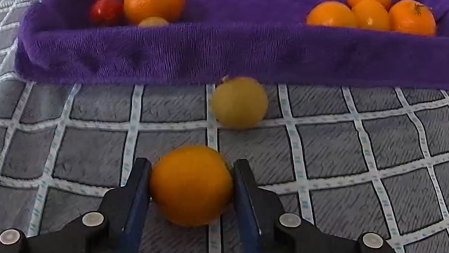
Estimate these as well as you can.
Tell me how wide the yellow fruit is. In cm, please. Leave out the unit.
2.8
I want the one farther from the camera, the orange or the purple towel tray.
purple towel tray
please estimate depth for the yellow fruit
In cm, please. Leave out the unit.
13.2
